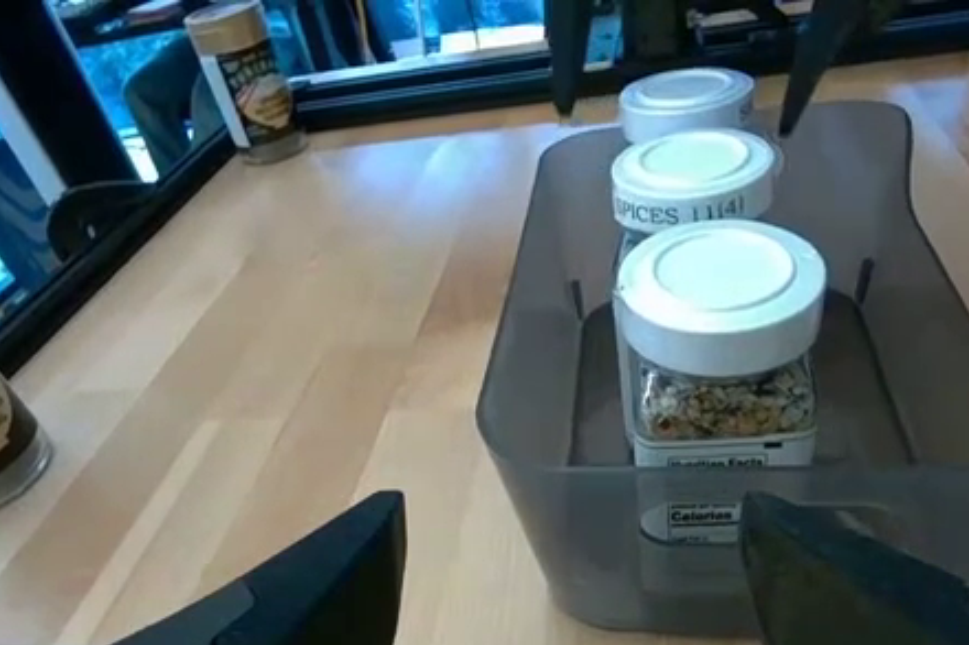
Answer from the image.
- If each half of the frame held a separate inventory, which half's inventory, right or left, would contain the white-lidded jar at [681, 100]?
= right
- Placing a thin print of this photo face down on a lightbox and looking down through the paper, which side would the white-lidded jar at [681, 100] appear on: right or left?
= left
- After rotating the image 180 degrees, would the white-lidded jar at [681, 100] be shown higher than the white lid at [719, 285]?
= no
